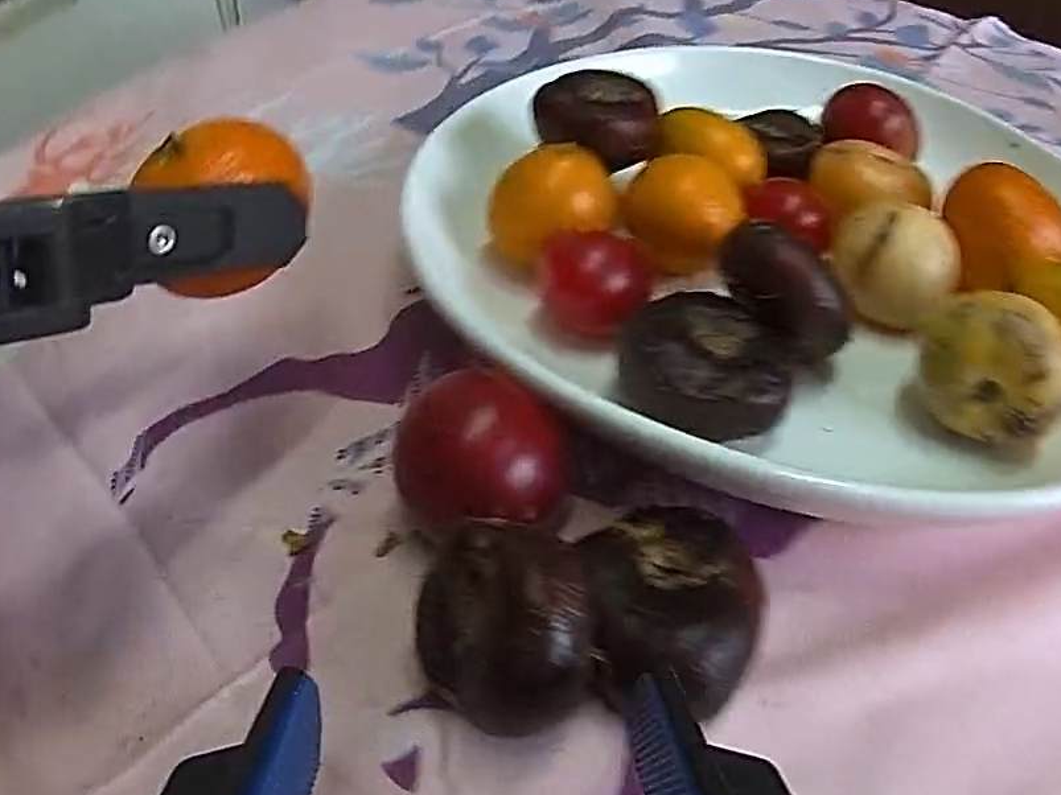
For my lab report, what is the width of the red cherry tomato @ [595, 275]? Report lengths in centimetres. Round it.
3 centimetres

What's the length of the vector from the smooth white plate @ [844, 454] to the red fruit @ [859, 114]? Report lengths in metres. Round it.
0.15 metres

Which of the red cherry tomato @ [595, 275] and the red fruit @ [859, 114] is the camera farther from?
the red fruit

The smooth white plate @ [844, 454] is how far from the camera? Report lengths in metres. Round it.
0.18 metres

